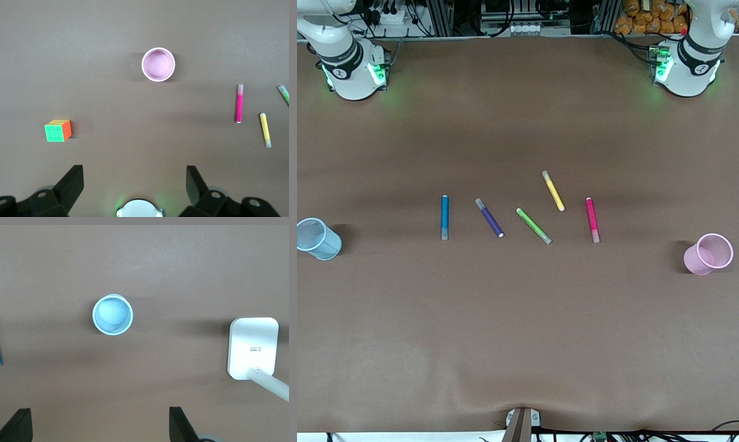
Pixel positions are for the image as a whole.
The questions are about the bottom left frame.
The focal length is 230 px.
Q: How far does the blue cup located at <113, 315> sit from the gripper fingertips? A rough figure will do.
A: 45 centimeters
